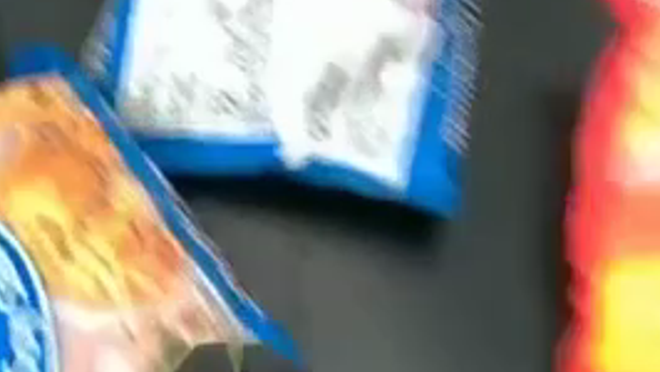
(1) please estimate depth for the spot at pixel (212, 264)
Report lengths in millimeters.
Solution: 213
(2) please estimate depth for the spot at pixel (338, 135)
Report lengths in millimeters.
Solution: 239
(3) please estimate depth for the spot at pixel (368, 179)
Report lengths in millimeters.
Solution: 236
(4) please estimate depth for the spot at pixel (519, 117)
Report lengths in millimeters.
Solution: 270
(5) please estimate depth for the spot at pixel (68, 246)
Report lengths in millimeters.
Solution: 207
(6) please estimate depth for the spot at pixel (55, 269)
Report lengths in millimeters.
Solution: 203
